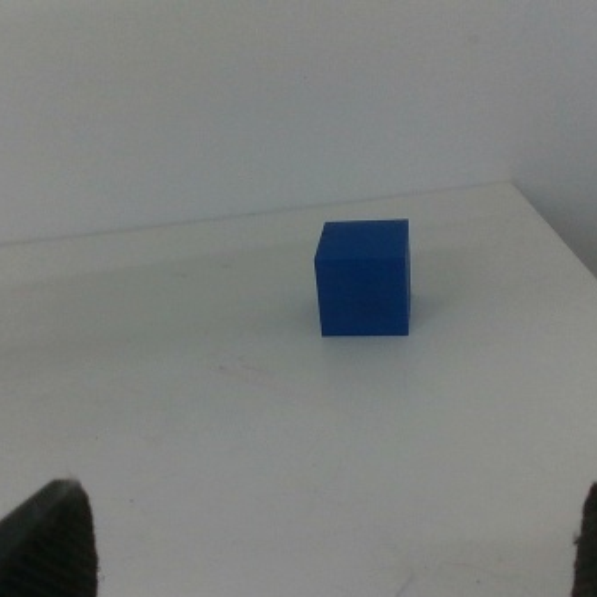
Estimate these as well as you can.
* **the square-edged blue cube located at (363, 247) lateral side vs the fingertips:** Right
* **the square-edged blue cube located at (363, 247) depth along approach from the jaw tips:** 32.3 cm
